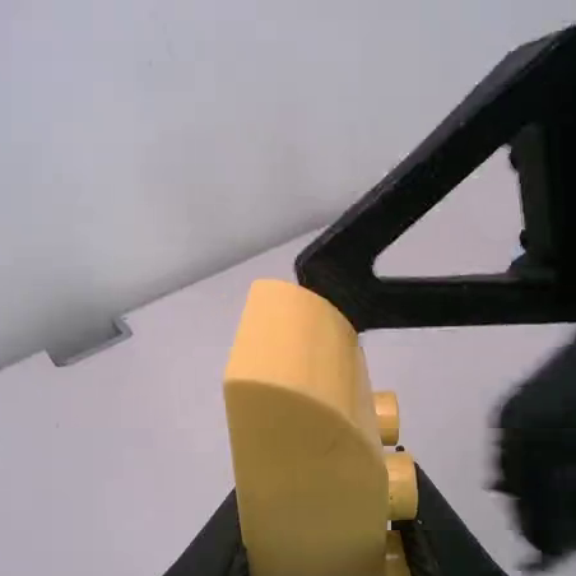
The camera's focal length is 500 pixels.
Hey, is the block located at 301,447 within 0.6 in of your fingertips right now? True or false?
False
